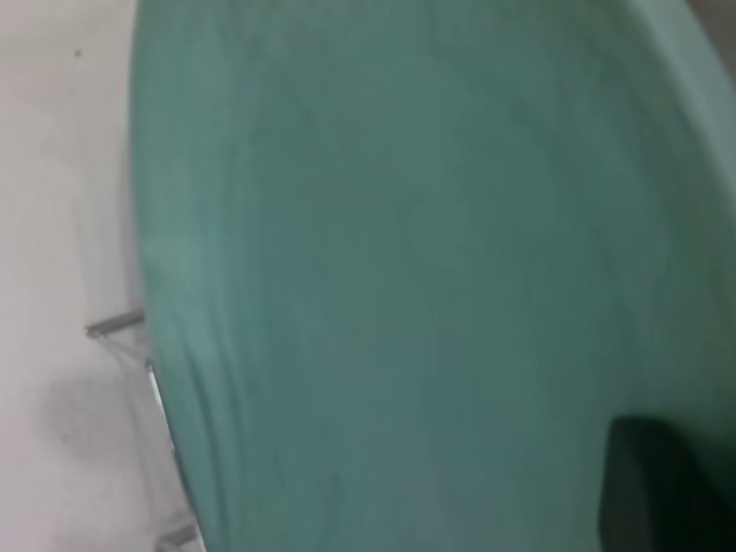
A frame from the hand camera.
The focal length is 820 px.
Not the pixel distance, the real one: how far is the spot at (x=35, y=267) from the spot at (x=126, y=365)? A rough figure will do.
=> 5 cm
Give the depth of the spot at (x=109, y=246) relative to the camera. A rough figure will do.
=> 32 cm
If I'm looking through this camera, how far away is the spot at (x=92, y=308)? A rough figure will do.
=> 32 cm
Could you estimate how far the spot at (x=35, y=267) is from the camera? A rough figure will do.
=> 31 cm
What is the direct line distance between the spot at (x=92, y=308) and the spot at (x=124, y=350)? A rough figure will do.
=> 2 cm
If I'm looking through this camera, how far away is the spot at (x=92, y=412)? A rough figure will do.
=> 31 cm
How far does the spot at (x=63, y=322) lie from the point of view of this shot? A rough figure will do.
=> 31 cm
